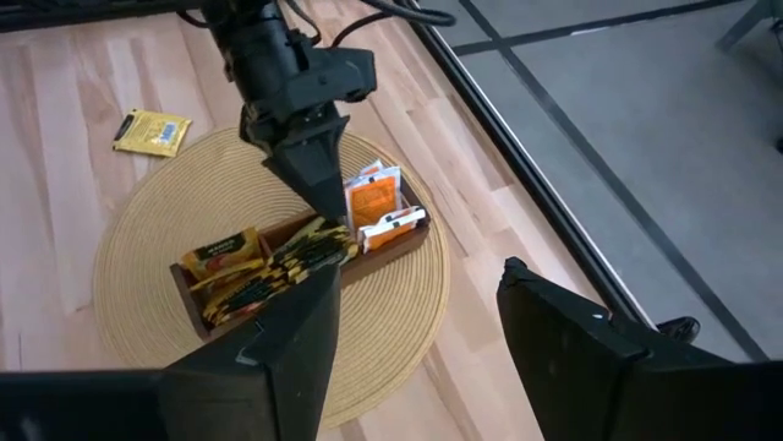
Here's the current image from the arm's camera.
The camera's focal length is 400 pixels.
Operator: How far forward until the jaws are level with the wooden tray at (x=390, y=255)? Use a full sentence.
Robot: Depth-wise, along the approach, the wooden tray at (x=390, y=255) lies in front of the fingers by 28.8 centimeters.
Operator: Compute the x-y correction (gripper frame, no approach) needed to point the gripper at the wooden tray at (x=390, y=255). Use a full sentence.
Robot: The in-plane displacement from the gripper axis to the wooden tray at (x=390, y=255) amounts to 0.9 centimeters to the left and 13.1 centimeters down.
